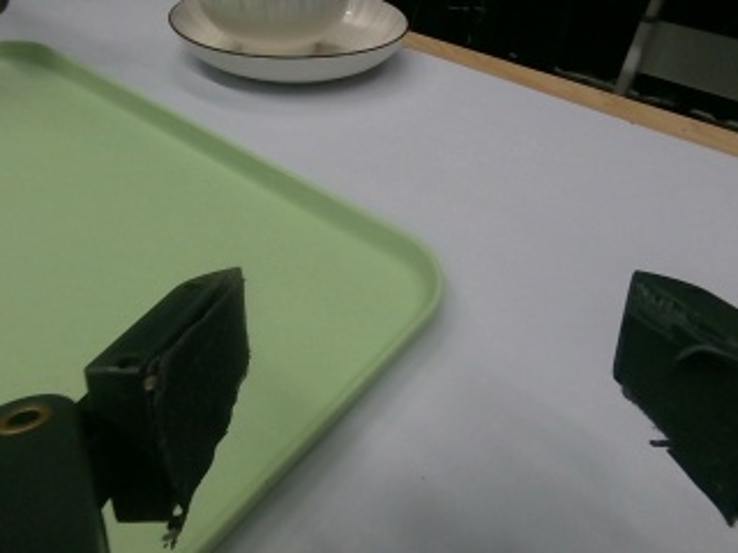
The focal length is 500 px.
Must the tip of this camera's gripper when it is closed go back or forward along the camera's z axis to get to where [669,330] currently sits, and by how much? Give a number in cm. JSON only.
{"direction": "back", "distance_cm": 3.4}

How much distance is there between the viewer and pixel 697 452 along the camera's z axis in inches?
2.88

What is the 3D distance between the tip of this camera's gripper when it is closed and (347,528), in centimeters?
7.9

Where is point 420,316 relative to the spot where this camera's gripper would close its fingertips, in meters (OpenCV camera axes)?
(0.009, 0.009, 0.085)

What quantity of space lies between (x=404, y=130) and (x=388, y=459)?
0.748 feet

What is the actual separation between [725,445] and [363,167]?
24.8 centimetres

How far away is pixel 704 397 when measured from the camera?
71mm

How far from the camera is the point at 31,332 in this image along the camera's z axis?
194 mm

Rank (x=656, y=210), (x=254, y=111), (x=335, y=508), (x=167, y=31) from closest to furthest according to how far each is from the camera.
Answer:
(x=335, y=508)
(x=656, y=210)
(x=254, y=111)
(x=167, y=31)

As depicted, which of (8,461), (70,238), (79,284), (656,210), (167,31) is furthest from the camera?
(167,31)

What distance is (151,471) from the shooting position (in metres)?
0.067

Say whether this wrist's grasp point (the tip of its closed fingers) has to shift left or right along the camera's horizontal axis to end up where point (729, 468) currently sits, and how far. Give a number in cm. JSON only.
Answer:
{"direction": "right", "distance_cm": 3.8}

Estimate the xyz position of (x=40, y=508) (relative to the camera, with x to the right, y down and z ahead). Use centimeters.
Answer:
(-3.2, 2.2, 4.9)

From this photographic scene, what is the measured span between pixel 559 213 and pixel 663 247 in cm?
5.4

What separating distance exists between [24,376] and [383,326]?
5.19 inches

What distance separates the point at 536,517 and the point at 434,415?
45 millimetres

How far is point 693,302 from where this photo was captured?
0.250ft

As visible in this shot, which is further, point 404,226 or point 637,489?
point 404,226

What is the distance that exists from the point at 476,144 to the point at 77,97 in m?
0.262

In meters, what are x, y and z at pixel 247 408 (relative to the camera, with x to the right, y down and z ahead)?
(-0.042, 0.046, 0.175)

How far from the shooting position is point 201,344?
0.076 m

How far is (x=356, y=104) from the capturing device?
0.352 m

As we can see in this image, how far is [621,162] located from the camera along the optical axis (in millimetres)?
314

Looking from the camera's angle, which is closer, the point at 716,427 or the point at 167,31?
the point at 716,427

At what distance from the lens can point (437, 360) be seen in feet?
0.638

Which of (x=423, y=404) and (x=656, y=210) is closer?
(x=423, y=404)

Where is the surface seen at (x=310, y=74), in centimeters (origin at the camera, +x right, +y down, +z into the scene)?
(-4.0, -13.8, 34.4)
